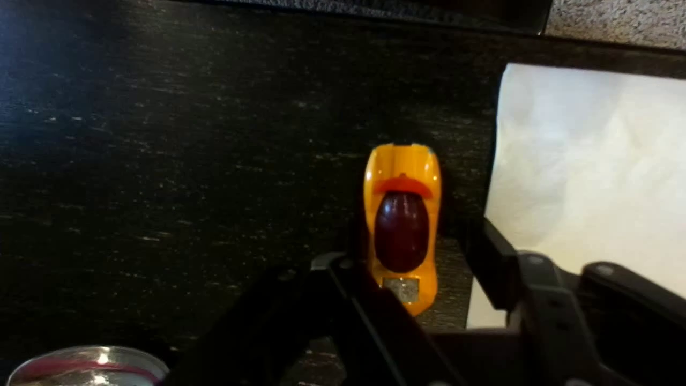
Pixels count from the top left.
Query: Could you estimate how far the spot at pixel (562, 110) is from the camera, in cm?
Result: 16.1 cm
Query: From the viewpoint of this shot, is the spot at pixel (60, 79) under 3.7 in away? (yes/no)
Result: no
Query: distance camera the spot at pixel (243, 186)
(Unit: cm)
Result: 17.3 cm
